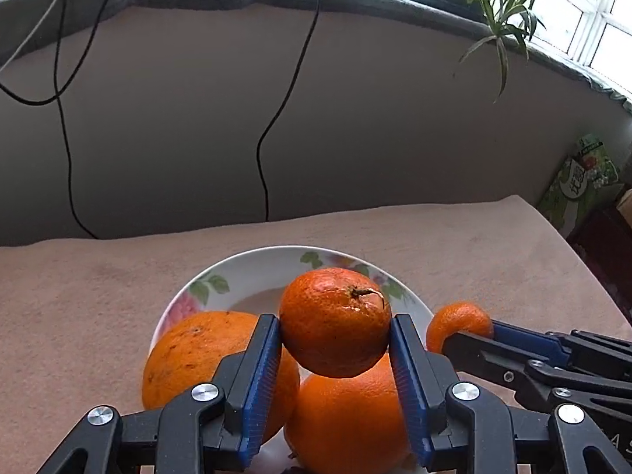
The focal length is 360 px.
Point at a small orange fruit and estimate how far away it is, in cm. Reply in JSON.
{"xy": [334, 311], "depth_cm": 10.9}
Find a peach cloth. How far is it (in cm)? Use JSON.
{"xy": [36, 316], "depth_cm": 17.9}
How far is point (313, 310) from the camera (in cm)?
11.0
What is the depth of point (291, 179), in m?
0.451
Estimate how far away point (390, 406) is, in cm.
14.0
